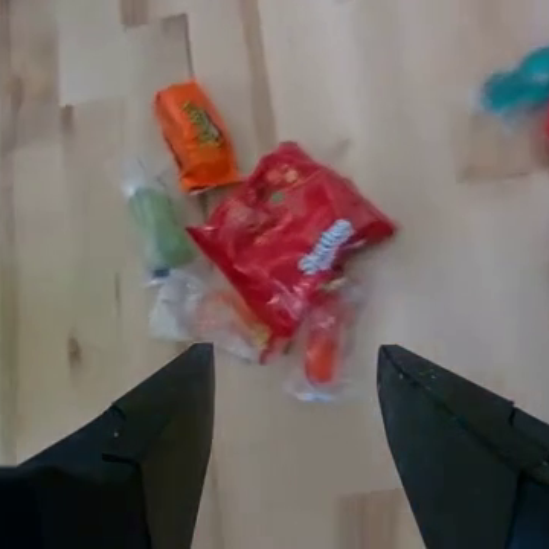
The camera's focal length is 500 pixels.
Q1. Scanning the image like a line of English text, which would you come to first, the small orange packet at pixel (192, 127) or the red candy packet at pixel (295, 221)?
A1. the small orange packet

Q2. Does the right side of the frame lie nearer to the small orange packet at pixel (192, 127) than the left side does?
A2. no

